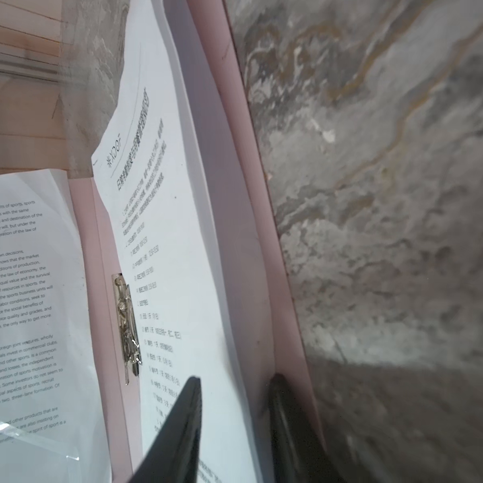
- Euclidean distance to the silver clip seen at column 126, row 326 from fingertips (mm): 176
